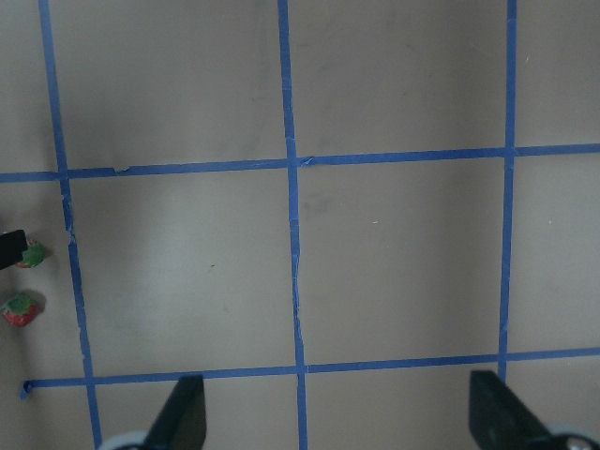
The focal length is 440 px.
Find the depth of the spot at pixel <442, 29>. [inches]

About 17.6 in.

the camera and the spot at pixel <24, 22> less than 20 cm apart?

No.

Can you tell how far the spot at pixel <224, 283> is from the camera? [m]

About 0.488 m.

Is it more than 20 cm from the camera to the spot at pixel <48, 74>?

Yes.

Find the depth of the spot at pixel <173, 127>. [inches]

About 18.0 in.

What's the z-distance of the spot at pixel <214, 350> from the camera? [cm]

About 50.1 cm.

